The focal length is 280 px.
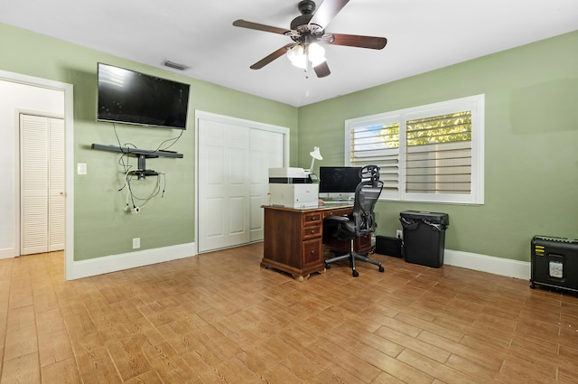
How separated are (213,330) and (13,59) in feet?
10.7

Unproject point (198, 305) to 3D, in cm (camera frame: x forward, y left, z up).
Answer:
(245, 80, -101)

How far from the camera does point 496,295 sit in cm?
265

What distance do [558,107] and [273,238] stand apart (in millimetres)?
3374

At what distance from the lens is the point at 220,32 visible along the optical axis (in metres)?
2.80

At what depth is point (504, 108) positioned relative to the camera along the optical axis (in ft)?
10.5

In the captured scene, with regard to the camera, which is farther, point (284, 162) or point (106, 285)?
point (284, 162)

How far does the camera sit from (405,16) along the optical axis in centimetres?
253

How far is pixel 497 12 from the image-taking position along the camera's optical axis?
246cm

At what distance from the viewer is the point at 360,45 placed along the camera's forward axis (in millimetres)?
2367

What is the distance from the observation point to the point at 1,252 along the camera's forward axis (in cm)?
388

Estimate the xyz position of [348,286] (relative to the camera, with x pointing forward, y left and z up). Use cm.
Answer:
(288, -62, -99)

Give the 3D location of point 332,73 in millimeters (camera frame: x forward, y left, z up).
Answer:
(3848, -610, 1649)

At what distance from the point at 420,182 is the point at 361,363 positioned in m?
2.87

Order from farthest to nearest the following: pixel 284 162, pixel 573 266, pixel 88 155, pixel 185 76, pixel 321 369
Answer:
pixel 284 162 → pixel 185 76 → pixel 88 155 → pixel 573 266 → pixel 321 369

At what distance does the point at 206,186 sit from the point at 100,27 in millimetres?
2237

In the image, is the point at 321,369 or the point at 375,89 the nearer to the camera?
the point at 321,369

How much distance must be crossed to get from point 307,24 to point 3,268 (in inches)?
179

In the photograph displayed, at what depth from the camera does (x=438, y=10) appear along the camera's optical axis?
95.7 inches

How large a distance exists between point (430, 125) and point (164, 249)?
4019mm

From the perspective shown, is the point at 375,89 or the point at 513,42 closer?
the point at 513,42

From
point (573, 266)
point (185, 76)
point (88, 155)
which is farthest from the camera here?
point (185, 76)

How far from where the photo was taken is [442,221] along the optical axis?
11.3 feet
